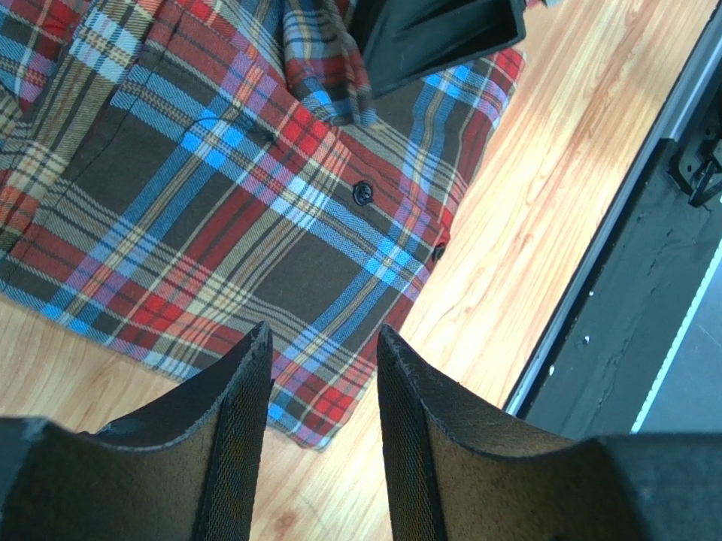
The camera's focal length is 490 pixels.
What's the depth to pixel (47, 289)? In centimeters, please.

Approx. 20.7 cm

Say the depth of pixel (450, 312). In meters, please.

Approx. 0.347 m

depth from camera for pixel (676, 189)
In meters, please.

Approx. 0.449 m

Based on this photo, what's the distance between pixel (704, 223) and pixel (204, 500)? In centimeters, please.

Approx. 53.0 cm

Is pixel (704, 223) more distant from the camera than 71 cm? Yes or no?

No

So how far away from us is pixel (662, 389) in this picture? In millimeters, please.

Approx. 460 mm

